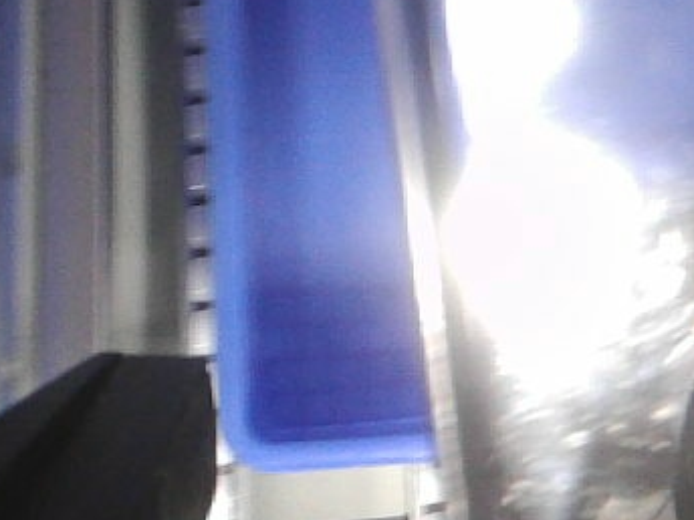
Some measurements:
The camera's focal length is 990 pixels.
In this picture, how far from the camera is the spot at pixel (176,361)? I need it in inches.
The spot at pixel (176,361) lies at roughly 4.6 in from the camera.
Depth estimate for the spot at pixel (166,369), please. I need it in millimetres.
In this image, the depth of the spot at pixel (166,369) is roughly 115 mm.
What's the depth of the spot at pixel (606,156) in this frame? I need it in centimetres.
The camera is separated from the spot at pixel (606,156) by 22.5 cm.
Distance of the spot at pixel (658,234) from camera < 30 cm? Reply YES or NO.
YES
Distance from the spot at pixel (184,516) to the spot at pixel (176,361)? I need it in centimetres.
The actual distance between the spot at pixel (176,361) and the spot at pixel (184,516) is close to 1.7 cm.
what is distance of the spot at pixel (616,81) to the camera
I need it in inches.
Along the camera's viewing axis, the spot at pixel (616,81) is 8.8 in out.
